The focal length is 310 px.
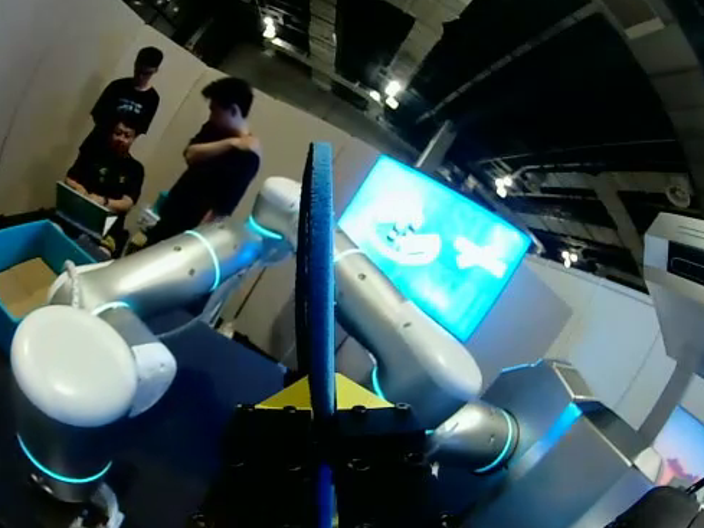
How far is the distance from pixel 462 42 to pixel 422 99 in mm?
1849

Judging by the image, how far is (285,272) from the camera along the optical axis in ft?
7.323

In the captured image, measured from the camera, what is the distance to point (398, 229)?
1739 mm

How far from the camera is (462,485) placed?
1.411 feet

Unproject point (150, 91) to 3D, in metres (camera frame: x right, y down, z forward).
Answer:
(-1.460, -1.284, 1.611)

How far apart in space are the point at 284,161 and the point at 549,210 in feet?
18.351

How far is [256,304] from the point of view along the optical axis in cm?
225.7

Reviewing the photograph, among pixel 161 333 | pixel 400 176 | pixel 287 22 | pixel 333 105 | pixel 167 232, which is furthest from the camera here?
pixel 333 105

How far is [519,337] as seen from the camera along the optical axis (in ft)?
7.350

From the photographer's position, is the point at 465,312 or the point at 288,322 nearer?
the point at 465,312

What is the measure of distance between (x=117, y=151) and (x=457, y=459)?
223.9 centimetres

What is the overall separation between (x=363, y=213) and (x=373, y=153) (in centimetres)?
57.6

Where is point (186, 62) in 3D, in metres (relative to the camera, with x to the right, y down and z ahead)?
(-1.414, -1.780, 1.944)

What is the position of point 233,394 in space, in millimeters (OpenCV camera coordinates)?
(-347, 396, 804)

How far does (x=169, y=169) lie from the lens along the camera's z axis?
2219mm

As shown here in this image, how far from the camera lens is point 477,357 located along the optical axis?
230.2 centimetres

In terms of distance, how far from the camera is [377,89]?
17.445ft

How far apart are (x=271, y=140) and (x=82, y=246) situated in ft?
5.566

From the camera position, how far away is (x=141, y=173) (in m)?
1.644

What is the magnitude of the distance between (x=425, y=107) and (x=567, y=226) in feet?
12.815

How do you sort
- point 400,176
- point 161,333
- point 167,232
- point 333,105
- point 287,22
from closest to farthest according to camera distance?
point 161,333
point 167,232
point 400,176
point 287,22
point 333,105

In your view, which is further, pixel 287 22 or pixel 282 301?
pixel 287 22

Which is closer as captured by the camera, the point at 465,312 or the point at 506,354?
the point at 465,312
